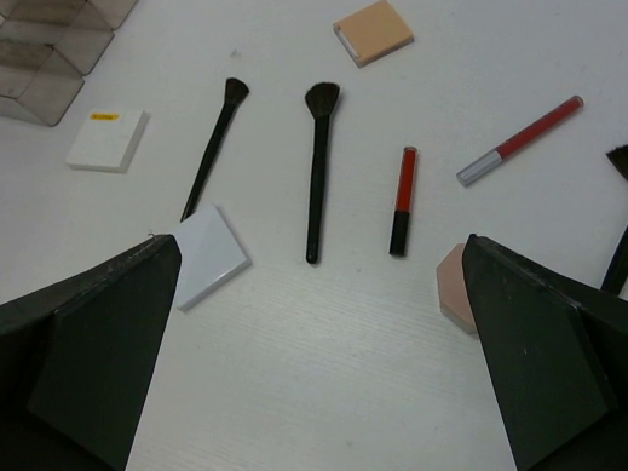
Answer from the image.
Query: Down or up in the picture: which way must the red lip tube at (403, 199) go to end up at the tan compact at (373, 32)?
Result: up
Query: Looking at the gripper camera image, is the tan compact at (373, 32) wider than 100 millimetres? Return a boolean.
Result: false
